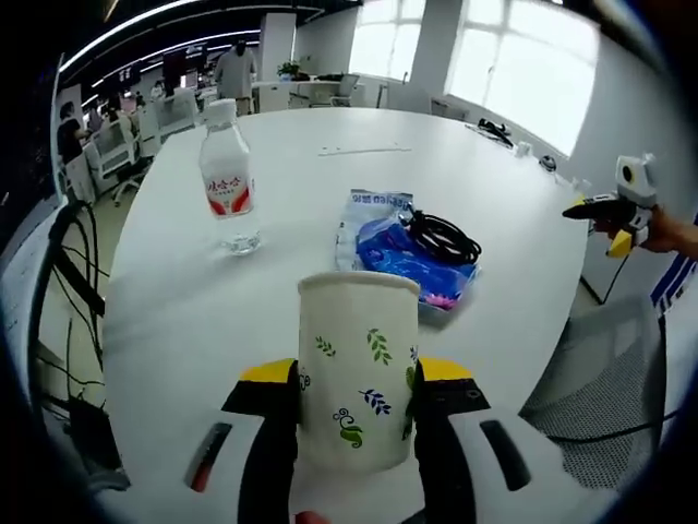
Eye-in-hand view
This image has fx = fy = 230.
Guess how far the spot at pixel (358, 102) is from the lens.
284.4 cm
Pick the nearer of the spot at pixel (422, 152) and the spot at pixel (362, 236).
the spot at pixel (362, 236)
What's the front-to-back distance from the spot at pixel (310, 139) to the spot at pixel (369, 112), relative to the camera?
36.2 cm
